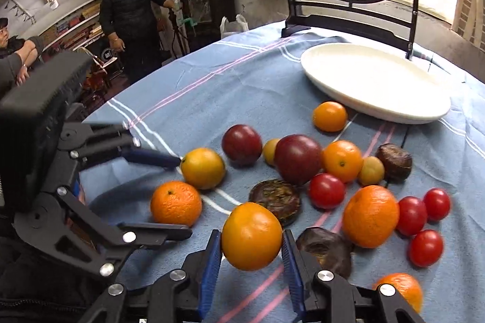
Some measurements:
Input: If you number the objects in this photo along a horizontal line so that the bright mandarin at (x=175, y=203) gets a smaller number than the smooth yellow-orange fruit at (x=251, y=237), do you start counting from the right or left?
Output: Left
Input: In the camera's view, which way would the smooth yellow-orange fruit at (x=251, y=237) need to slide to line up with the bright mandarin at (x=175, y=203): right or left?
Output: Left
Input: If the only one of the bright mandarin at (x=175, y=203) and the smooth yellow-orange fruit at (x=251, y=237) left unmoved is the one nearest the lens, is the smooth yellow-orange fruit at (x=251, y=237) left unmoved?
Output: Yes
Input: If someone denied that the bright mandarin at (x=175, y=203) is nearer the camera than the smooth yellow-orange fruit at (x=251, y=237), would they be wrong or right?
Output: Right
